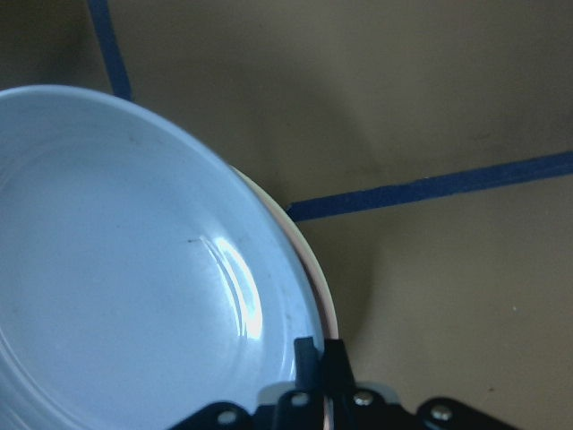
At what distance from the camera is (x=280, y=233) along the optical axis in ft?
0.515

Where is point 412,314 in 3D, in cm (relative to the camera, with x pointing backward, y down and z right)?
(-20.7, 5.0, 6.2)

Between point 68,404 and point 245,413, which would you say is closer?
point 245,413

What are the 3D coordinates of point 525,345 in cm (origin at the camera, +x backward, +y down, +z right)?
(-20.2, 6.3, 11.5)

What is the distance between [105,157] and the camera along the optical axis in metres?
0.178

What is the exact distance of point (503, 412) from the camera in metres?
0.212

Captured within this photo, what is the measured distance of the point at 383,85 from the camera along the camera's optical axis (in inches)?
7.23

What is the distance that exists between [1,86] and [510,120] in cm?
24.9

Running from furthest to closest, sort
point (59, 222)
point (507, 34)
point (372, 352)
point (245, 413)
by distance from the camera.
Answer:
point (372, 352) → point (59, 222) → point (507, 34) → point (245, 413)

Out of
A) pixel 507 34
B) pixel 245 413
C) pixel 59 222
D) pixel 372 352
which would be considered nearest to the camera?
pixel 245 413

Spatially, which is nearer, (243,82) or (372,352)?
(243,82)

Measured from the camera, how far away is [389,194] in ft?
0.639

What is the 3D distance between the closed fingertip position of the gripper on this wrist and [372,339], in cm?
6.3

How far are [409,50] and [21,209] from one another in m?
0.188

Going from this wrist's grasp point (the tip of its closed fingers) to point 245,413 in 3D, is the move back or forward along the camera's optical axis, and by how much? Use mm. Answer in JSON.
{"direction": "back", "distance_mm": 53}

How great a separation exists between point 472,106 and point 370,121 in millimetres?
43

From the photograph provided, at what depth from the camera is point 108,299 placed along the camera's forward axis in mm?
196

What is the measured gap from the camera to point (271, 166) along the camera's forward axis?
0.201 metres

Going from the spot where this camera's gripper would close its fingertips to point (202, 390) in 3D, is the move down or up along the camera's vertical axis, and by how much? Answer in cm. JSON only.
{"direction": "down", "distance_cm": 2.4}

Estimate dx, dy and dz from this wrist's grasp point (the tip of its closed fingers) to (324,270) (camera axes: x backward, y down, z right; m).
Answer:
(-0.049, -0.030, 0.006)

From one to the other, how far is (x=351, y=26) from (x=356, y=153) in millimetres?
55

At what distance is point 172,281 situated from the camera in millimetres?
190

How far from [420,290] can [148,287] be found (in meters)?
0.130

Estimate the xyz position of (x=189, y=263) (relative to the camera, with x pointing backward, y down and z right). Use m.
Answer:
(-0.188, 0.022, -0.045)

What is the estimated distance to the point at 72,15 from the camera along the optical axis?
20.0 cm

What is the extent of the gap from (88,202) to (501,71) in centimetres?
18.8

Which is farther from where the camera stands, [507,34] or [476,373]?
[476,373]
